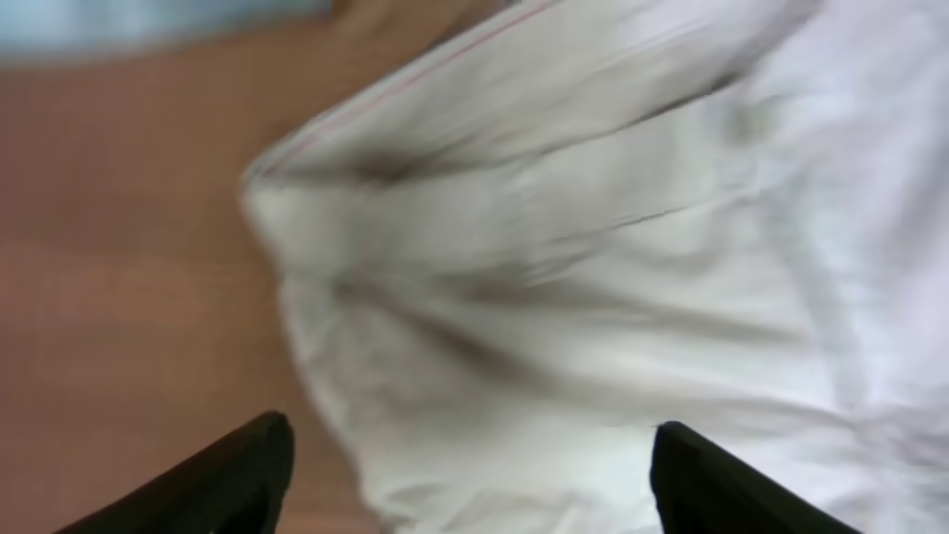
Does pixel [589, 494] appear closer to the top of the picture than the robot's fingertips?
No.

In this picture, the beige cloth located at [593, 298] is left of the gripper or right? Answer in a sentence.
The answer is right.

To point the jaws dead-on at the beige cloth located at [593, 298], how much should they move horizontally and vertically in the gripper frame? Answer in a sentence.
Move the gripper 59 mm right and 47 mm down.

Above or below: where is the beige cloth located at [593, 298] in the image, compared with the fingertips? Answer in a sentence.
In the image, the beige cloth located at [593, 298] is above the fingertips.

